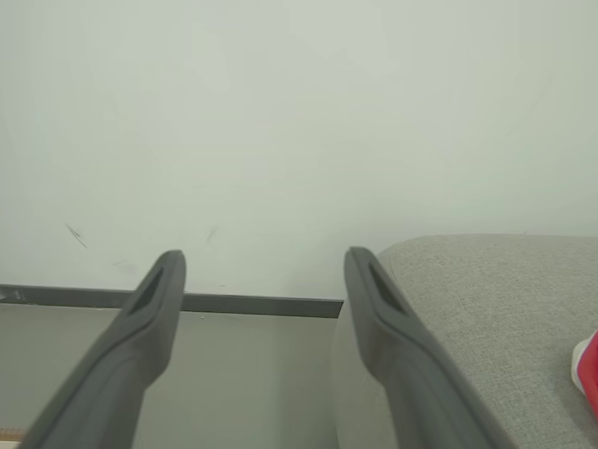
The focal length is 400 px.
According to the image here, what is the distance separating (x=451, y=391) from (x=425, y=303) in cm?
33.8

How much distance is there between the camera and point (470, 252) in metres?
0.45

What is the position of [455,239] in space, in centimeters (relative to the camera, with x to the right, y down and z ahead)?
(17.8, 1.9, 49.2)

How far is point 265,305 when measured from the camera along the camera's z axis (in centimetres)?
85.1

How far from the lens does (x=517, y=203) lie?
768 mm

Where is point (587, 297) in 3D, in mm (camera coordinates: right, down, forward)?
(248, 65, 372)

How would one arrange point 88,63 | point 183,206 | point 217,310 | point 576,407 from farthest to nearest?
1. point 217,310
2. point 183,206
3. point 88,63
4. point 576,407

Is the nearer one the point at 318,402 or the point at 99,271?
the point at 318,402

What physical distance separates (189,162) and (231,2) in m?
0.25

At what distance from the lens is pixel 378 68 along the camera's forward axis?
0.66 meters

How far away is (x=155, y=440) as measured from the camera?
1.887 ft

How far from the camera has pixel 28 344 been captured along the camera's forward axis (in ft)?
2.33

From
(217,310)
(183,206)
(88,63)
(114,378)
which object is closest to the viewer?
(114,378)

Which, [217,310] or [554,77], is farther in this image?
[217,310]

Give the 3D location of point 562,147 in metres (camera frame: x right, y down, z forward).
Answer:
(0.422, -0.121, 0.722)

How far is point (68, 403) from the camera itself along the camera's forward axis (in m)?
0.06

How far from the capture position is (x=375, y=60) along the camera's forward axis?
2.132ft

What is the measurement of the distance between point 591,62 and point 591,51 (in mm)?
15

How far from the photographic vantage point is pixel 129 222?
750 millimetres

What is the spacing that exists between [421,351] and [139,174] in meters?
0.71

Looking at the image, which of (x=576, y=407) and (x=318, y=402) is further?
(x=318, y=402)

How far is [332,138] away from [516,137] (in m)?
0.29

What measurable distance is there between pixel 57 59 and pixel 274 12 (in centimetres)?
34.5
